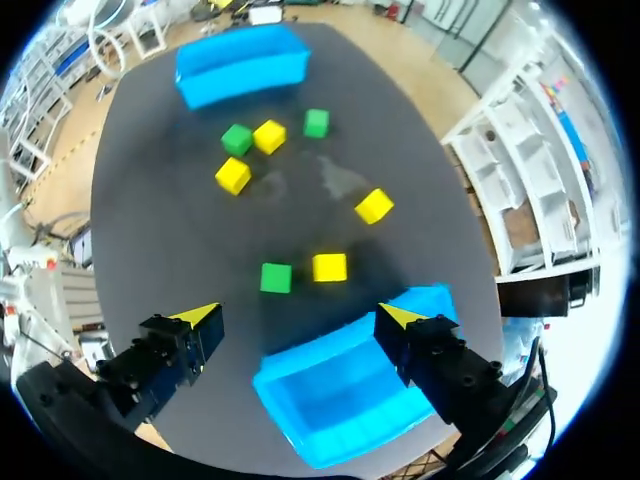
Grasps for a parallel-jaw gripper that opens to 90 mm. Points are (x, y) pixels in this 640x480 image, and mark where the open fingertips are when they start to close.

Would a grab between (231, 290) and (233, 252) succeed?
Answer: No

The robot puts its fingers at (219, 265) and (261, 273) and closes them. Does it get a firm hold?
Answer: No

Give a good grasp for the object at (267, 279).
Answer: [[255, 277], [300, 279]]

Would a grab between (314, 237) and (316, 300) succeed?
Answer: Yes

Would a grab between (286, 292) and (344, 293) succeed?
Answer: No

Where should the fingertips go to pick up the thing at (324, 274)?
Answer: [[305, 268], [349, 268]]

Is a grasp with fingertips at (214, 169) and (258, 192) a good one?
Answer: Yes

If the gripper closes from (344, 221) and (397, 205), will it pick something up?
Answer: Yes

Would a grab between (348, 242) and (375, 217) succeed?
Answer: No

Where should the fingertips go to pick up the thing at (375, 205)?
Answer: [[355, 189], [385, 231]]

